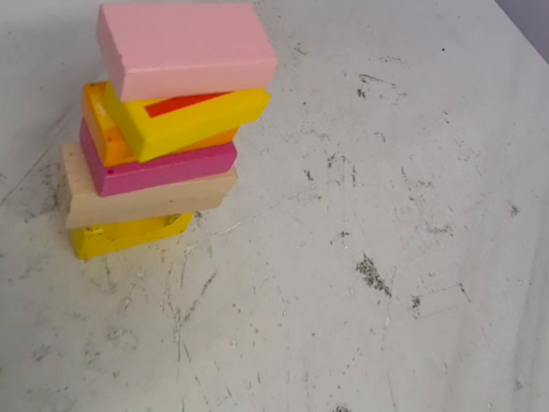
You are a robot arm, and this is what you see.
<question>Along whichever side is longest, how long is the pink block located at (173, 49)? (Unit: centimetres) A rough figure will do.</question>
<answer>about 6 centimetres</answer>
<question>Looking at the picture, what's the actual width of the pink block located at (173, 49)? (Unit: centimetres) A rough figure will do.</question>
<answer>about 3 centimetres</answer>
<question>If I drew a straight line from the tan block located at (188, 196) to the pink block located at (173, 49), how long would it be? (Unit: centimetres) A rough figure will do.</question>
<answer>about 8 centimetres</answer>
